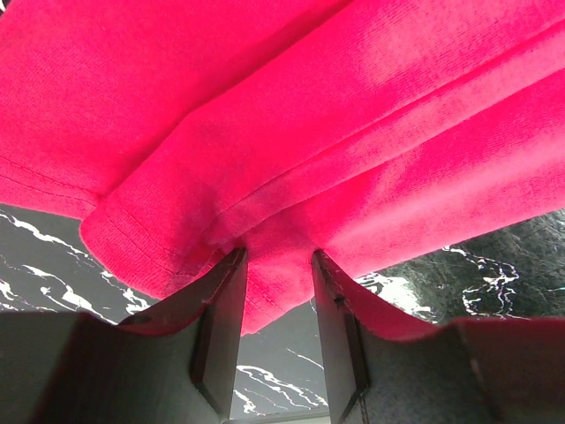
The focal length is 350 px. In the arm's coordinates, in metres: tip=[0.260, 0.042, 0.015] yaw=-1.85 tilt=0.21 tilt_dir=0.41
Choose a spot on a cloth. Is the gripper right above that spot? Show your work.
Cloth: pixel (387, 132)
Spot straight below the gripper: (279, 259)
Error right in the image ≈ 0.033 m
Error up in the image ≈ 0.062 m
Image right, in the arm's axes = (cos(yaw), sin(yaw)) = (cos(-1.85), sin(-1.85)) = (-0.276, -0.961)
Image up, in the arm's axes = (-sin(yaw), cos(yaw)) = (0.961, -0.276)
Move = error right × image right + error up × image up = 0.033 × (-0.276, -0.961) + 0.062 × (0.961, -0.276) = (0.050, -0.049) m
Target = tip + move = (0.260, 0.042) + (0.050, -0.049) = (0.310, -0.007) m
Distance to move = √(0.050² + (-0.049)²) = 0.070 m
Lined up (within 0.02 m)? 0.070 ≥ 0.02, so no
